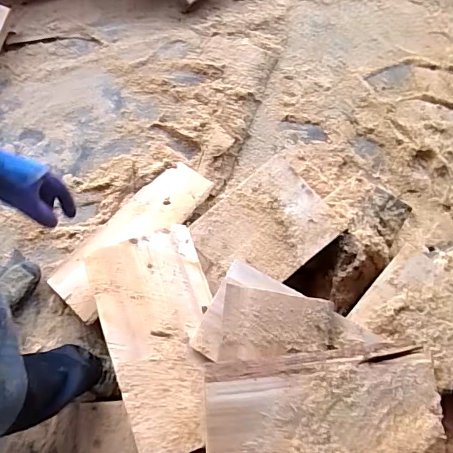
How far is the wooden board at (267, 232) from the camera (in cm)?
115.3
